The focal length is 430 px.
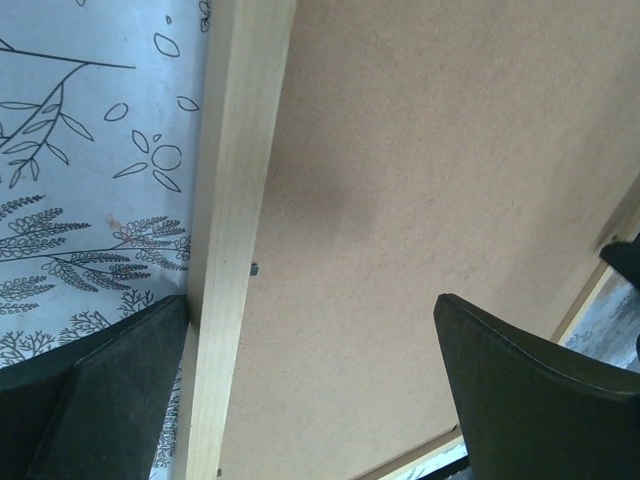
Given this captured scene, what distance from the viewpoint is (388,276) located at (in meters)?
0.203

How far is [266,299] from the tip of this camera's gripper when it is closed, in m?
0.027

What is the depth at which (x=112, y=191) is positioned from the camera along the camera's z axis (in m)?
0.118

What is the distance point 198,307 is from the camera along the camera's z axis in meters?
0.145

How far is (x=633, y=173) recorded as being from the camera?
28.8 centimetres

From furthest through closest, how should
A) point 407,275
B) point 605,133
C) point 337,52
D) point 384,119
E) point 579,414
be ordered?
point 605,133
point 407,275
point 384,119
point 337,52
point 579,414

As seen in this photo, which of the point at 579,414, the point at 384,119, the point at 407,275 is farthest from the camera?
the point at 407,275

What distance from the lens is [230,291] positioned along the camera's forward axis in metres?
0.148

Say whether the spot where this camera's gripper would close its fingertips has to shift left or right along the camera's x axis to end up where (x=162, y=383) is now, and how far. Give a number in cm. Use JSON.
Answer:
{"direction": "left", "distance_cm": 4.4}

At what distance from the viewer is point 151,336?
0.117 meters

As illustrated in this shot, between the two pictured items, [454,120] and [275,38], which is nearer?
[275,38]

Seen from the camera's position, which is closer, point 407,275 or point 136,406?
point 136,406

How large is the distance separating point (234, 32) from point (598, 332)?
526mm

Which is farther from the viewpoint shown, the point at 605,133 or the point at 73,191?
the point at 605,133

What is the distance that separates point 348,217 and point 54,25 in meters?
0.109

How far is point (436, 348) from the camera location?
27.5 cm

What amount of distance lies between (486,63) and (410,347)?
0.161 m

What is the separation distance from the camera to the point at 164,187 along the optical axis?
4.90 inches

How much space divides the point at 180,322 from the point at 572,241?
270mm

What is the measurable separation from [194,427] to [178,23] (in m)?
0.152

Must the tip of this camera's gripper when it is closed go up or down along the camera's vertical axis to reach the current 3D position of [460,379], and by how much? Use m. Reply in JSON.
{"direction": "down", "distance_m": 0.020}

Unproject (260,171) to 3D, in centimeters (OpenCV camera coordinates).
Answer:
(-1.8, -2.1, 13.0)

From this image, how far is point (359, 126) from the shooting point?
0.148 metres

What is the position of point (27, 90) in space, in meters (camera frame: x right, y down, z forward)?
(-0.066, -0.034, 0.096)

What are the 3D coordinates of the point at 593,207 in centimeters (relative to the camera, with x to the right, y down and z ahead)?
(18.2, -2.2, 28.4)

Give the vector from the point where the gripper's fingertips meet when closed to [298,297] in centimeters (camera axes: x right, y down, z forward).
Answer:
(-0.6, 0.3, 2.9)
